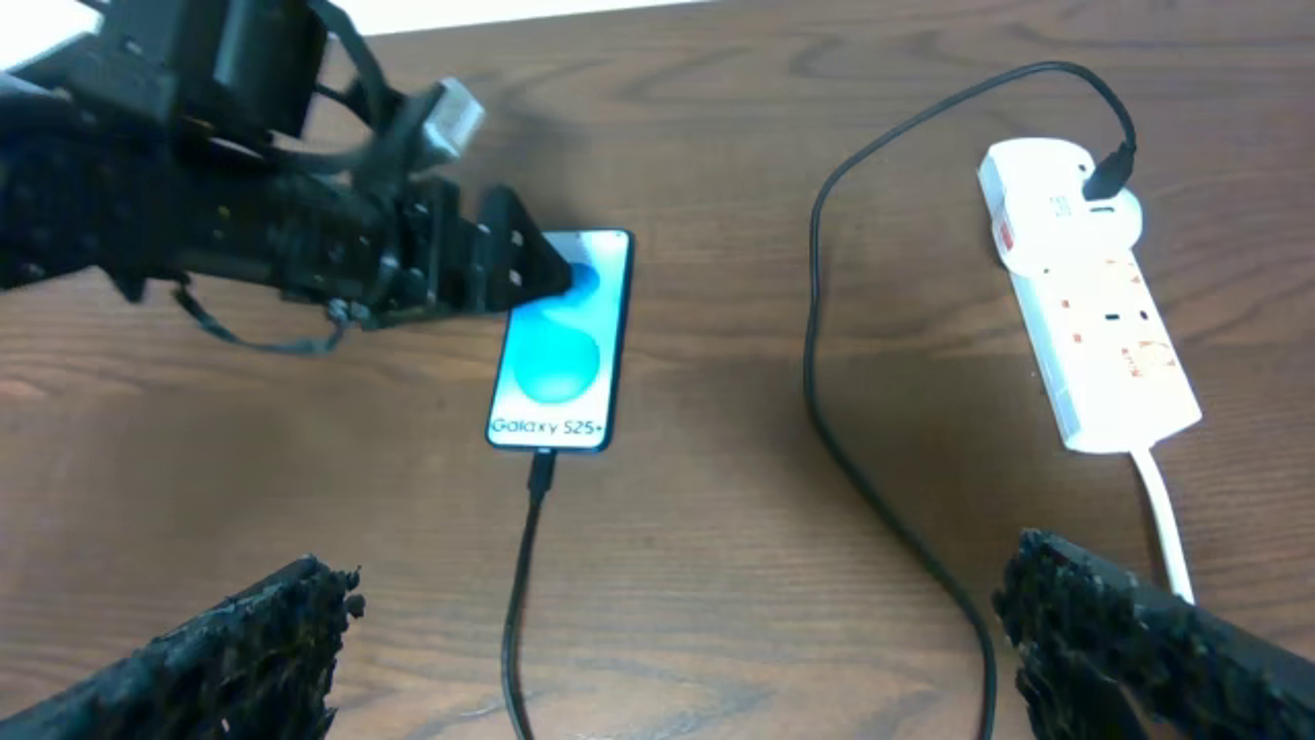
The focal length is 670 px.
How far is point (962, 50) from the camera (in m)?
0.515
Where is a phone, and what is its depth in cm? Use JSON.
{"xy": [559, 368], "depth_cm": 41.9}
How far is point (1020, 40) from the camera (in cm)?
51.2
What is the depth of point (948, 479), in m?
0.364
